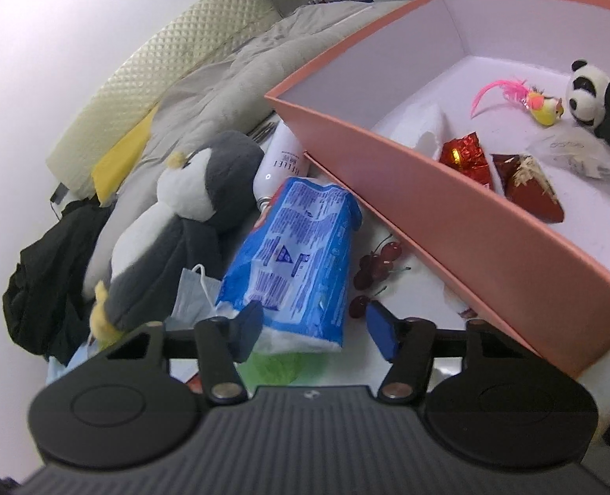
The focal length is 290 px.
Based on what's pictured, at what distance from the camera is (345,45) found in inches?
11.04

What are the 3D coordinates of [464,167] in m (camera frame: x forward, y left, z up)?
(0.215, -0.136, 0.067)

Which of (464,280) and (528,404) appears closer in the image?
(528,404)

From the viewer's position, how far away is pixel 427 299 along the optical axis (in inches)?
7.58

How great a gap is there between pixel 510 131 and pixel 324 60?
0.711 feet

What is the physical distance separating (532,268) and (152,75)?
1.988 meters

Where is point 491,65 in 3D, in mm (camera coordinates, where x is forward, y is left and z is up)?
(283, -257, 250)

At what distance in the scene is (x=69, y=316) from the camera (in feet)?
1.658

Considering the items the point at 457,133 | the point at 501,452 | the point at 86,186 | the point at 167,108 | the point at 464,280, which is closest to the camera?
the point at 501,452

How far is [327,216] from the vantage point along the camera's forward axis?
228 millimetres

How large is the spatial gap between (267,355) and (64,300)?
620mm

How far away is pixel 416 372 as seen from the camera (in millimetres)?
63

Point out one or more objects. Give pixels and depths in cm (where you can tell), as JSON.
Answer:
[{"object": "pink box", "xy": [445, 206], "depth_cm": 10.5}, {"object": "blue tissue pack", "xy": [294, 261], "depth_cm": 21.7}, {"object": "plush penguin", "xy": [178, 229], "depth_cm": 32.1}, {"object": "small panda", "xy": [591, 97]}, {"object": "white bottle", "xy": [283, 162], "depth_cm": 32.4}]

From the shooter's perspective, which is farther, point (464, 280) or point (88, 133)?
point (88, 133)

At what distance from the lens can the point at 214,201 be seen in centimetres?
32.2

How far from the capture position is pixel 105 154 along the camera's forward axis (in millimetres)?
1501

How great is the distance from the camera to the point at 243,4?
136.0cm

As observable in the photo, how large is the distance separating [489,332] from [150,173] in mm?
791
